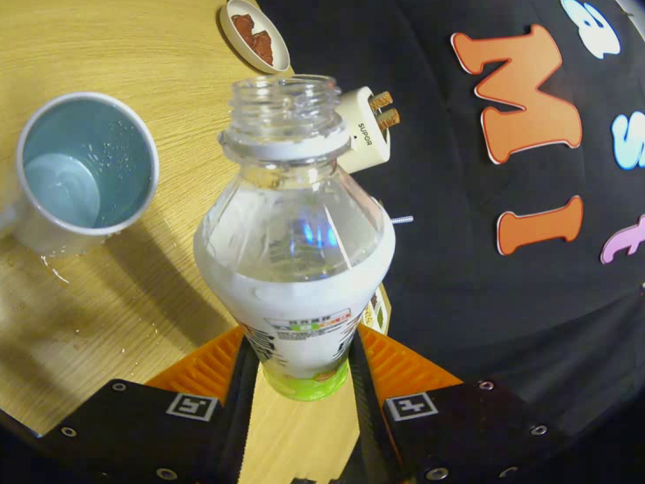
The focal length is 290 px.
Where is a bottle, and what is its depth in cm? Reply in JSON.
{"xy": [294, 233], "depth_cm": 7.3}
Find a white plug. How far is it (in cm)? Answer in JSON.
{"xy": [366, 129], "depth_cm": 36.8}
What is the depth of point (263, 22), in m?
0.510
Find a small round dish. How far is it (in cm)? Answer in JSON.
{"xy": [255, 36], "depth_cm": 47.6}
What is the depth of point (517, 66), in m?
0.429
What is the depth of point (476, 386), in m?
0.066
